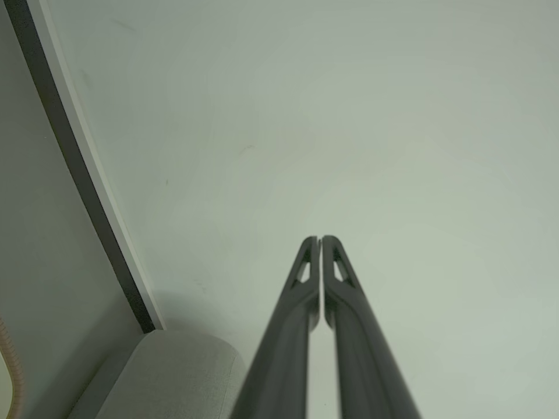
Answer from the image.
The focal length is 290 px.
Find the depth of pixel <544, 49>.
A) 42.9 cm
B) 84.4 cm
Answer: A
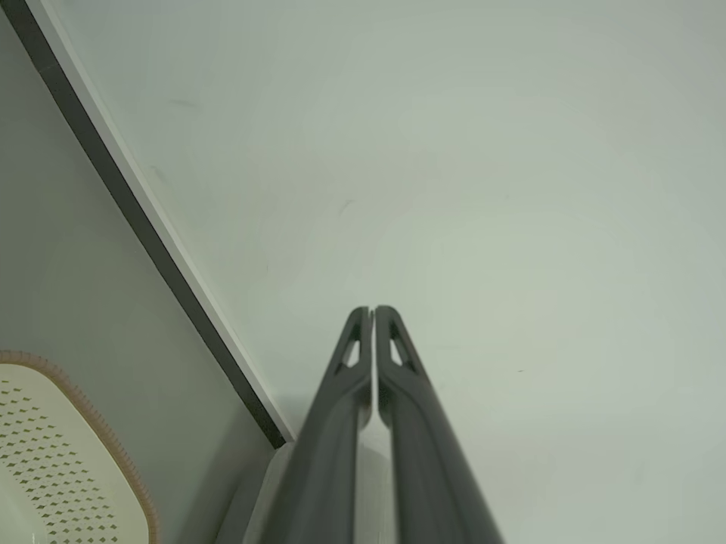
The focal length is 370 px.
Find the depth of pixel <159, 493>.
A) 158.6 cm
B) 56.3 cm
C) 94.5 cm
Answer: B
